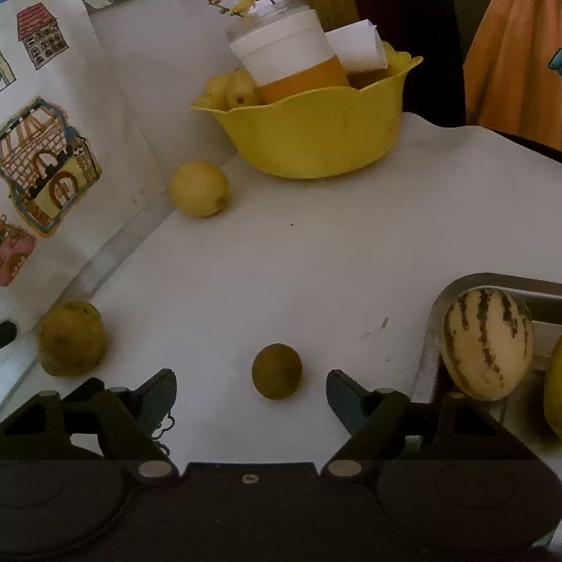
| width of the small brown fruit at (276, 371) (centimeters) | 3 |
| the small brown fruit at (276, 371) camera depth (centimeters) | 16 |
